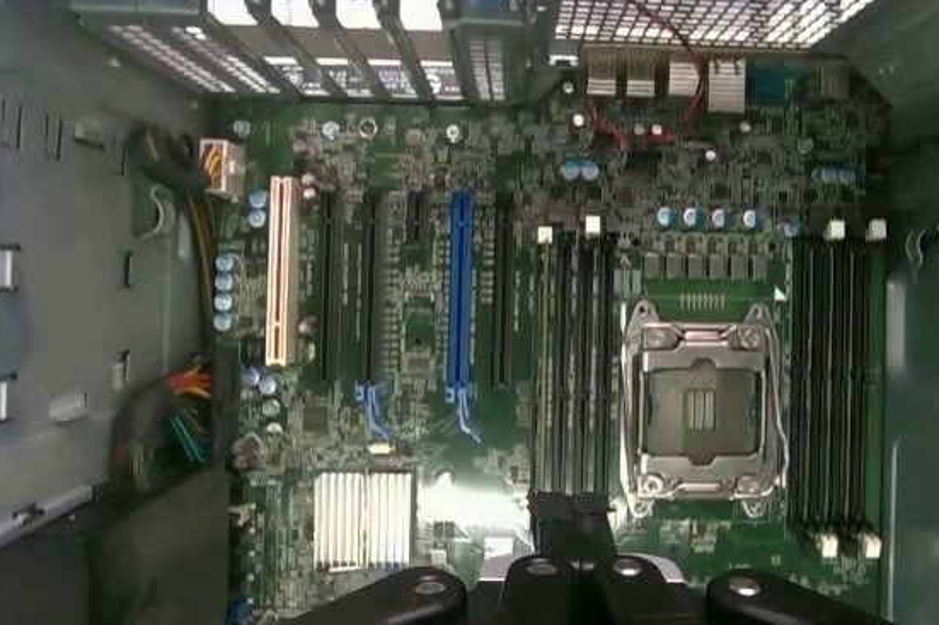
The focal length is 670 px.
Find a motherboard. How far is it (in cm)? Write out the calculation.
Position in the image: (585, 292)
Endpoints: (240, 355), (882, 334)
Size in the image = sqrt((882 - 240)**2 + (355 - 334)**2) = 642 px
Physical size ~ 30.8 cm
Depth = focal length * physical size / size in the image = 670 * 30.8 / 642 = 32.1 cm
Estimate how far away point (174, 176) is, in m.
0.26
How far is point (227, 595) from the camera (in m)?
0.29
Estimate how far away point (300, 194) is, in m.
0.32
